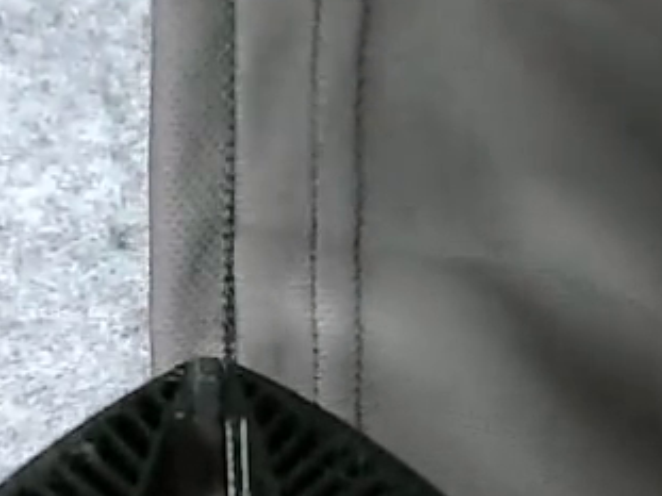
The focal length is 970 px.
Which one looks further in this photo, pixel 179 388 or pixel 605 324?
pixel 605 324

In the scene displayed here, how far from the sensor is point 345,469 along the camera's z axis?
0.329 feet

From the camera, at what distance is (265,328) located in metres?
0.145

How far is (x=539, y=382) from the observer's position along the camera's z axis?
0.506ft

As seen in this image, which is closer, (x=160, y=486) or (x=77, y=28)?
(x=160, y=486)

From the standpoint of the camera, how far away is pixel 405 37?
132mm

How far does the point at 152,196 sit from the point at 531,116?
0.055 metres

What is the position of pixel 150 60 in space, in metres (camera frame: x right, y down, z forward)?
(-0.026, -0.026, 0.135)

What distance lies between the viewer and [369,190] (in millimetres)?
140

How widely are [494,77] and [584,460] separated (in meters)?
0.067

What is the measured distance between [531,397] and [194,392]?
6.1 cm

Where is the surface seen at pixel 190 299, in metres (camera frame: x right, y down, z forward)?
(-0.021, 0.008, 0.143)

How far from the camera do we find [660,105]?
13.8cm

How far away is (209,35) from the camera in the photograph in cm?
12.9

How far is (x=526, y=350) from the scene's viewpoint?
0.152m

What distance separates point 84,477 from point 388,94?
6.6 cm

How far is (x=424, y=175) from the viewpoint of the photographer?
140 mm

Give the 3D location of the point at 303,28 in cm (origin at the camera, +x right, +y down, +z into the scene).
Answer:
(-0.4, -2.9, 12.9)

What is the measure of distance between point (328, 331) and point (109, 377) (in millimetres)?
40
